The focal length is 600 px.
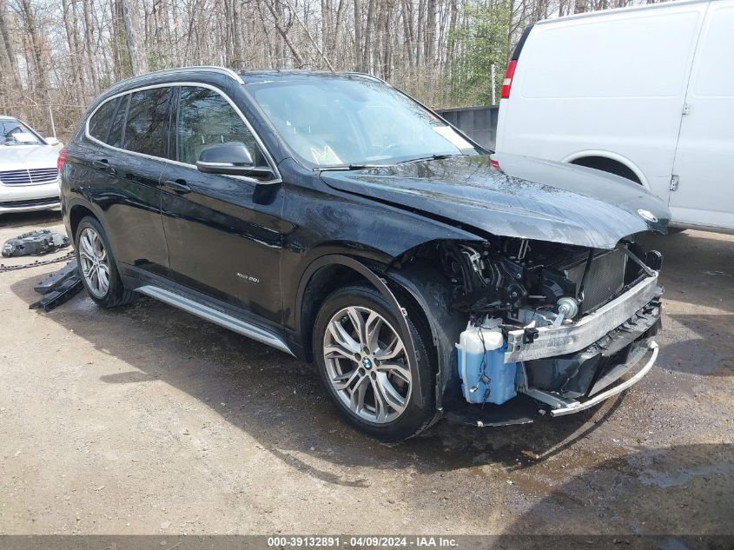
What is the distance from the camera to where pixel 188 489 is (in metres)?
2.95

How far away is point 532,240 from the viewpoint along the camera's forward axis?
9.12 ft

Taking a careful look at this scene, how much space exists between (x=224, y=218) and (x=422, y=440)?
1.77m

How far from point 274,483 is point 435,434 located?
918 millimetres

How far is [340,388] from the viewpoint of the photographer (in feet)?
11.0

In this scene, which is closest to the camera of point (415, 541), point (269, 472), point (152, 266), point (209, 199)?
point (415, 541)

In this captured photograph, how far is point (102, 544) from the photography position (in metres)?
2.61

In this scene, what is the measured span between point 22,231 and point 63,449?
23.3ft

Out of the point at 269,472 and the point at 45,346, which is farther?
the point at 45,346

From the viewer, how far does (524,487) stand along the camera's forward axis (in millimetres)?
2861

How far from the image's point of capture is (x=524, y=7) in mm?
19906

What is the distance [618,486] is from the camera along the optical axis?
2834 mm

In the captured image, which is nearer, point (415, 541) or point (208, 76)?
point (415, 541)

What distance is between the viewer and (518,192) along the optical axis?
306 cm

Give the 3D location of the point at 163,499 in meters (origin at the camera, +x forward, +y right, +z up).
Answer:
(2.88, -0.97, -1.07)

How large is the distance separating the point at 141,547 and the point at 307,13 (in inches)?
1185

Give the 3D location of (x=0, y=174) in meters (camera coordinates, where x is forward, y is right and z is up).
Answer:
(9.36, -5.70, 1.57)

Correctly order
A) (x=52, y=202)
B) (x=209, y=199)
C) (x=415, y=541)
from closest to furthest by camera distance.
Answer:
(x=415, y=541)
(x=209, y=199)
(x=52, y=202)

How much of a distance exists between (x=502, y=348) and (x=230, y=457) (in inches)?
61.6

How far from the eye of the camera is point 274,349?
14.7 feet

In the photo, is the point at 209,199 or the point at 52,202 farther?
the point at 52,202

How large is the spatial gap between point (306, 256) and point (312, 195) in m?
0.33

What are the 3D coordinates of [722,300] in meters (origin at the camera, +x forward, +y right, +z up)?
(5.25, 3.09, -0.22)
